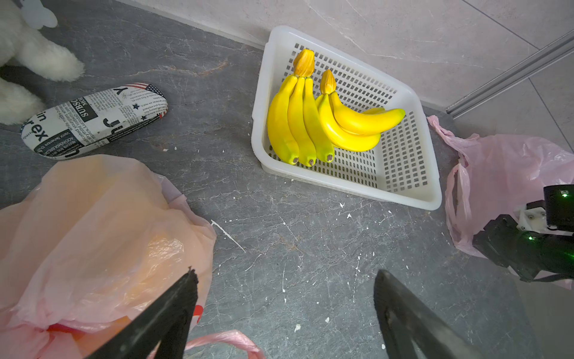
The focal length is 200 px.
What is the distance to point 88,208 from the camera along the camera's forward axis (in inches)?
6.53

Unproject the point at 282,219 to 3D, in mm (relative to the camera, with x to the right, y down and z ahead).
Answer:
(-7, 78, 346)

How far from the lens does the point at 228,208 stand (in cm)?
32.0

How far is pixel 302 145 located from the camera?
0.291 metres

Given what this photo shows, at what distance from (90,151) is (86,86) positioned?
0.343 feet

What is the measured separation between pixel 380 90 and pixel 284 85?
23.7cm

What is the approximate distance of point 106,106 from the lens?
270 millimetres

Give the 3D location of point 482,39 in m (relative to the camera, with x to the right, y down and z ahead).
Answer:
(0.502, -0.315, 0.511)

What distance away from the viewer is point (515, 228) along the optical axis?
1.210 ft

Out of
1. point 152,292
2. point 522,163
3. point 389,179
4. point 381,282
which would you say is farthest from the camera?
point 522,163

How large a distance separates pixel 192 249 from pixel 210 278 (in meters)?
0.046

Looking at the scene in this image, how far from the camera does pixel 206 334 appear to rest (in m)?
0.255

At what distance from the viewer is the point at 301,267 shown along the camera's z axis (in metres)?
0.331

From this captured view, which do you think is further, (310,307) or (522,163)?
(522,163)

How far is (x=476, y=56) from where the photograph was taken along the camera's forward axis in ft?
1.819

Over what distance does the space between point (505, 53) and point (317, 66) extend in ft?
1.870

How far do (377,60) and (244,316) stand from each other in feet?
2.037

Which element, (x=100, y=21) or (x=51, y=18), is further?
(x=100, y=21)

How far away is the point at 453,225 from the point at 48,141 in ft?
2.480

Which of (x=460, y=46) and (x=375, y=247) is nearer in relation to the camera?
(x=375, y=247)

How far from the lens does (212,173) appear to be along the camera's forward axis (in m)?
0.329

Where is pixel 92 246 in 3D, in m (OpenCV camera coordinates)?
(-0.135, 0.049, 0.139)

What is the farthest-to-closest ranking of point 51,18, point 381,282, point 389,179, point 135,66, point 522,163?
point 522,163
point 389,179
point 135,66
point 51,18
point 381,282
